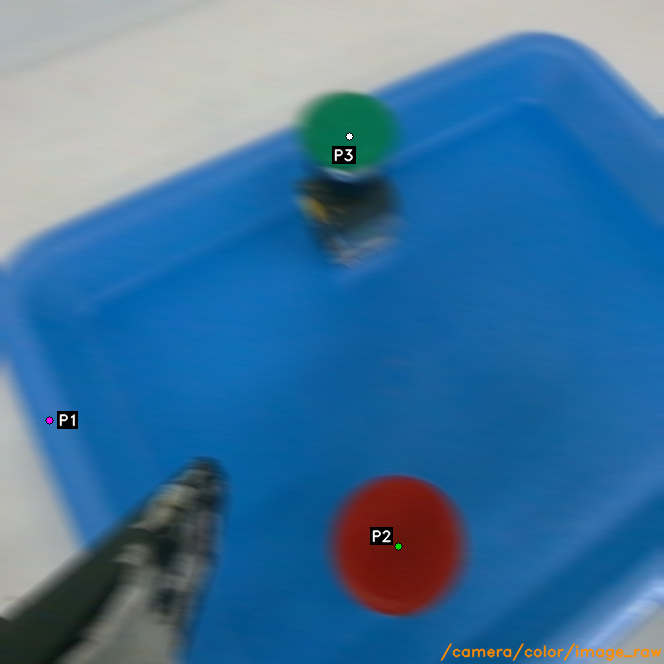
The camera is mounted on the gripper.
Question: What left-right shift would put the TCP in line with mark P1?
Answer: left 14.3 cm

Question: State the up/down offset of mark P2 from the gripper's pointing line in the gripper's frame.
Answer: down 5.9 cm

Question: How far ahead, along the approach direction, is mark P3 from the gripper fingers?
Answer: 15.3 cm

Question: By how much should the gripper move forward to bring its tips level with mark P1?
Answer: 9.4 cm

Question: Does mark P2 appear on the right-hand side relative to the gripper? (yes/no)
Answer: no

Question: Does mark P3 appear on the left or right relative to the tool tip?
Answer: left

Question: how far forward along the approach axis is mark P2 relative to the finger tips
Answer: 3.6 cm

